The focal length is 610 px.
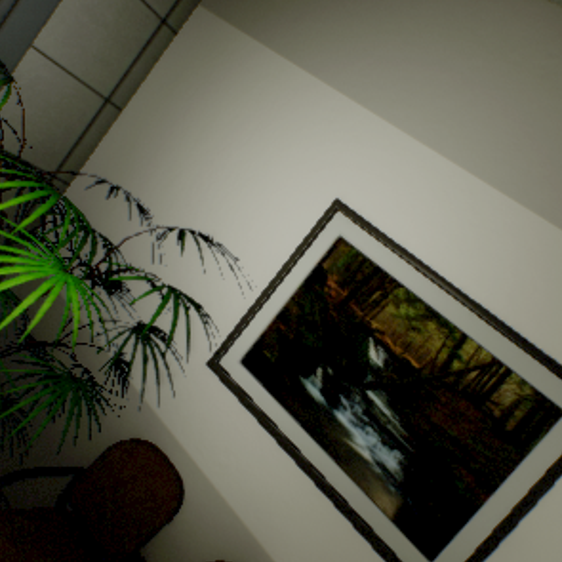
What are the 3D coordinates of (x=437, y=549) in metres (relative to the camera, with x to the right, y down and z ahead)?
(0.53, 0.91, 2.00)

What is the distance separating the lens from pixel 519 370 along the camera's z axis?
6.67 feet

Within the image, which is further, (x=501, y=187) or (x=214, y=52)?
(x=214, y=52)

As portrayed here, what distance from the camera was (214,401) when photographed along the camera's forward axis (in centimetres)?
258

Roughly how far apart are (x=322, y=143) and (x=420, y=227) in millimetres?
607

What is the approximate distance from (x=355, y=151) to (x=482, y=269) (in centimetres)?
75

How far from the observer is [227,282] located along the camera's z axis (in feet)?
8.86

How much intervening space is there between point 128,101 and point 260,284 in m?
1.37

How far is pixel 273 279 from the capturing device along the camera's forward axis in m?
2.56

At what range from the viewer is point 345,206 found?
2.49 metres

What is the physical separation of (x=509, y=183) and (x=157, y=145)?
5.71ft

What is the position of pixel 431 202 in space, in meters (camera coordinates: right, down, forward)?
(0.58, -0.29, 2.35)

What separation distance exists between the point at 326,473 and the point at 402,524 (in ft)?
1.09

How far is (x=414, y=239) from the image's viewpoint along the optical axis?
7.68ft

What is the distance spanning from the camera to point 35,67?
287cm

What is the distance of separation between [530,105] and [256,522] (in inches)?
74.5

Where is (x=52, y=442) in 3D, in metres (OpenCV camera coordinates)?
(-1.11, 0.79, 2.95)

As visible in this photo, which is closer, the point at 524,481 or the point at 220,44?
the point at 524,481

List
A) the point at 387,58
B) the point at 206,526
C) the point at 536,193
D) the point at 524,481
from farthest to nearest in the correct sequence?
the point at 387,58
the point at 206,526
the point at 536,193
the point at 524,481

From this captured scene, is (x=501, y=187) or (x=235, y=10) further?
(x=235, y=10)

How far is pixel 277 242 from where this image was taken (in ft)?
8.64

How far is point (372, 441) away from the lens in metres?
2.20

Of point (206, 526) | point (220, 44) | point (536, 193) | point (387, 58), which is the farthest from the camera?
point (220, 44)
